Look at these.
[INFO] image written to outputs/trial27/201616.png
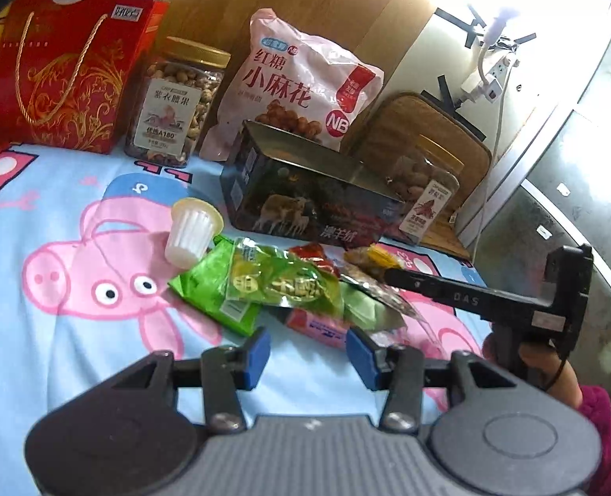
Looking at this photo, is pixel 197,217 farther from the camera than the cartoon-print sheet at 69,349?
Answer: Yes.
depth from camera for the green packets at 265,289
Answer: 20.6 cm.
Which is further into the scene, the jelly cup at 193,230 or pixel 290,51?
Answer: Pixel 290,51.
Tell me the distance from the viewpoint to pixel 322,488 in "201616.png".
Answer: 3.9 cm.
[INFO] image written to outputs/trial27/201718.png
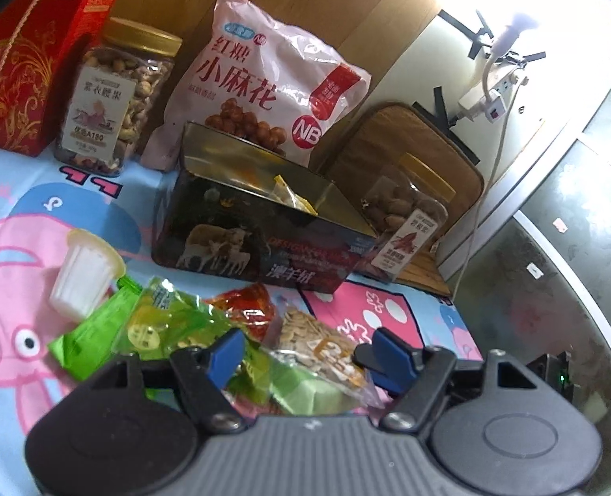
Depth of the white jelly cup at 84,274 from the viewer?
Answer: 13.1 cm.
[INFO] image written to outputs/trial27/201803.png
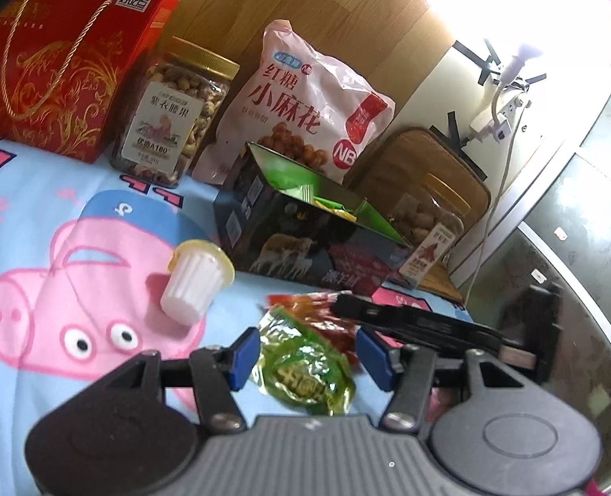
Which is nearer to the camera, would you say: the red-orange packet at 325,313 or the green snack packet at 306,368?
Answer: The green snack packet.
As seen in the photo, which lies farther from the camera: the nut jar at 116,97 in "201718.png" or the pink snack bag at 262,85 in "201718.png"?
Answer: The pink snack bag.
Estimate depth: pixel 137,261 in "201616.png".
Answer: 19.9 cm.
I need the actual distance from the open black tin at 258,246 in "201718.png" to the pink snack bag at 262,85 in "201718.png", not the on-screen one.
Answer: 18.4 cm.
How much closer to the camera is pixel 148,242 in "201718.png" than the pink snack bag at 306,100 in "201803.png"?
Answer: 10.8 cm.
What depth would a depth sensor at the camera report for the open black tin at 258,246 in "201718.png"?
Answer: 23.5 cm.
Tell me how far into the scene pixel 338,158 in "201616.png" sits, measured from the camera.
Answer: 40.0 cm.
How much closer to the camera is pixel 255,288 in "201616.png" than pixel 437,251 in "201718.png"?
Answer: 46.2 cm.
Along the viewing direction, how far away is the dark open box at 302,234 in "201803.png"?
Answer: 25.4 cm.
